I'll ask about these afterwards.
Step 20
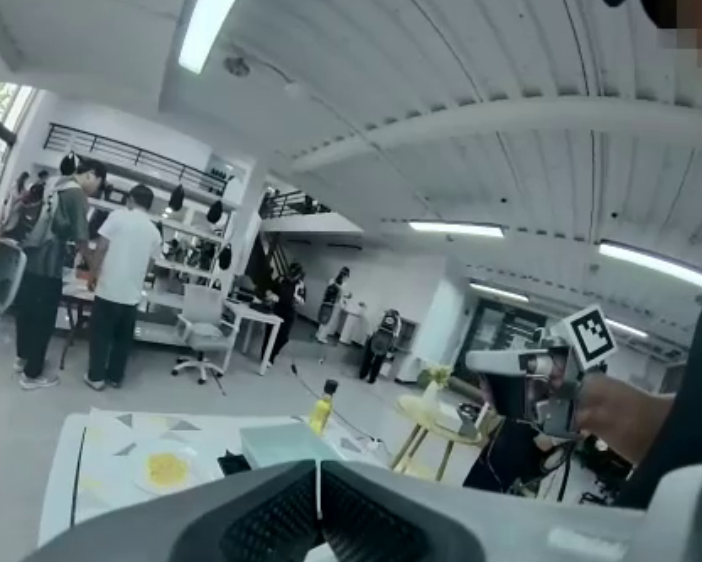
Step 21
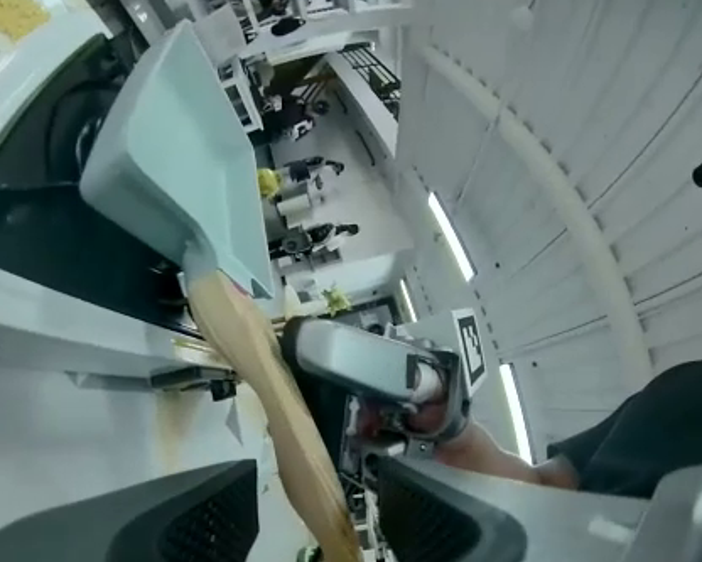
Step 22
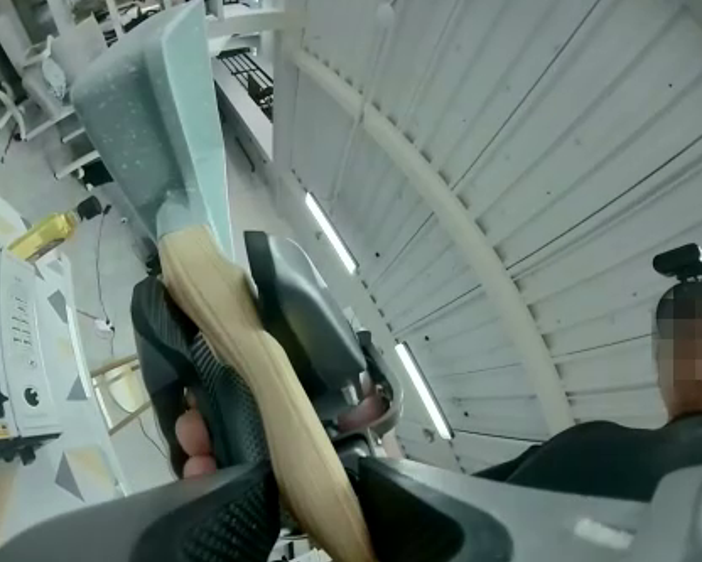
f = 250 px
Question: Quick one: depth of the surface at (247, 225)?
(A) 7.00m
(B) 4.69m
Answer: (B) 4.69m

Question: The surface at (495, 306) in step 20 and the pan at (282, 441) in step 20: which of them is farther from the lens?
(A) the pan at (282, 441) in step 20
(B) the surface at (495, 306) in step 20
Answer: (B) the surface at (495, 306) in step 20

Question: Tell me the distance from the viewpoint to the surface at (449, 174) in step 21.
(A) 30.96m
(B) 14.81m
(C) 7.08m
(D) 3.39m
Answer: (D) 3.39m

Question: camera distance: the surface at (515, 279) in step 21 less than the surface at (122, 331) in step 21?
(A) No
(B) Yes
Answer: (A) No

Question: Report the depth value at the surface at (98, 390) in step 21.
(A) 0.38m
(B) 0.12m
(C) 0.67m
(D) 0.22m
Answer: (B) 0.12m

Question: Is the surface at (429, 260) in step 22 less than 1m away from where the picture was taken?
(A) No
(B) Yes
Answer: (A) No

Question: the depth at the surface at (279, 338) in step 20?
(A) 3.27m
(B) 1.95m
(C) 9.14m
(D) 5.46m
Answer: (A) 3.27m

